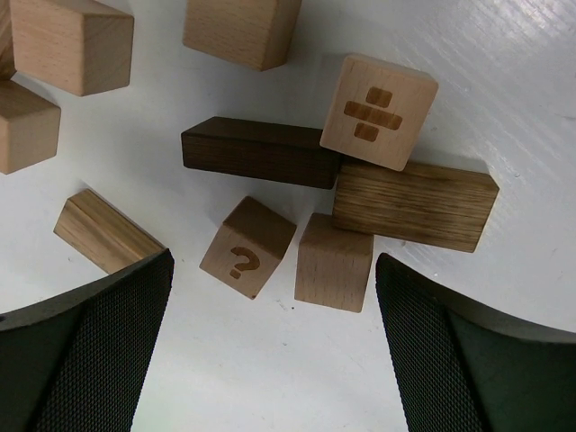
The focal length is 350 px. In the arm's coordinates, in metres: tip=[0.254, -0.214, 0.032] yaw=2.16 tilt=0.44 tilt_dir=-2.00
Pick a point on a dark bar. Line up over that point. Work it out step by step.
Dark bar: pixel (260, 151)
Where the gripper would land: (272, 259)
Error right in the picture ≈ -0.004 m
Error up in the picture ≈ 0.046 m
Picture right, in the arm's axes = (cos(yaw), sin(yaw)) = (cos(2.16), sin(2.16)) = (-0.556, 0.831)
Picture up, in the arm's axes = (-sin(yaw), cos(yaw)) = (-0.831, -0.556)
Move = error right × picture right + error up × picture up = -0.004 × (-0.556, 0.831) + 0.046 × (-0.831, -0.556) = (-0.036, -0.029) m
New position = tip + move = (0.254, -0.214) + (-0.036, -0.029) = (0.218, -0.243) m
Distance to move = √((-0.036)² + (-0.029)²) = 0.046 m
Lined up before moving (within 0.02 m)? 0.046 ≥ 0.02, so no
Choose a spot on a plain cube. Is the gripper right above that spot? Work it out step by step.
Plain cube: pixel (334, 262)
Where the gripper would land: (272, 259)
Error right in the picture ≈ 0.026 m
Error up in the picture ≈ 0.004 m
Picture right, in the arm's axes = (cos(yaw), sin(yaw)) = (cos(2.16), sin(2.16)) = (-0.556, 0.831)
Picture up, in the arm's axes = (-sin(yaw), cos(yaw)) = (-0.831, -0.556)
Move = error right × picture right + error up × picture up = 0.026 × (-0.556, 0.831) + 0.004 × (-0.831, -0.556) = (-0.018, 0.019) m
New position = tip + move = (0.254, -0.214) + (-0.018, 0.019) = (0.236, -0.195) m
Distance to move = √((-0.018)² + 0.019²) = 0.026 m
Lined up (within 0.02 m)? 0.026 ≥ 0.02, so no
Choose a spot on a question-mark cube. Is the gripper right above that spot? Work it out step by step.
Question-mark cube: pixel (247, 246)
Where the gripper would land: (272, 259)
Error right in the picture ≈ -0.011 m
Error up in the picture ≈ 0.005 m
Picture right, in the arm's axes = (cos(yaw), sin(yaw)) = (cos(2.16), sin(2.16)) = (-0.556, 0.831)
Picture up, in the arm's axes = (-sin(yaw), cos(yaw)) = (-0.831, -0.556)
Move = error right × picture right + error up × picture up = -0.011 × (-0.556, 0.831) + 0.005 × (-0.831, -0.556) = (0.002, -0.012) m
New position = tip + move = (0.254, -0.214) + (0.002, -0.012) = (0.256, -0.226) m
Distance to move = √(0.002² + (-0.012)²) = 0.012 m
Lined up (within 0.02 m)? 0.012 < 0.02, so yes
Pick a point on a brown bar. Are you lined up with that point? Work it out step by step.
Brown bar: pixel (416, 205)
Where the gripper would land: (272, 259)
Error right in the picture ≈ 0.055 m
Error up in the picture ≈ 0.026 m
Picture right, in the arm's axes = (cos(yaw), sin(yaw)) = (cos(2.16), sin(2.16)) = (-0.556, 0.831)
Picture up, in the arm's axes = (-sin(yaw), cos(yaw)) = (-0.831, -0.556)
Move = error right × picture right + error up × picture up = 0.055 × (-0.556, 0.831) + 0.026 × (-0.831, -0.556) = (-0.052, 0.031) m
New position = tip + move = (0.254, -0.214) + (-0.052, 0.031) = (0.202, -0.183) m
Distance to move = √((-0.052)² + 0.031²) = 0.061 m
Lined up (within 0.02 m)? 0.061 ≥ 0.02, so no
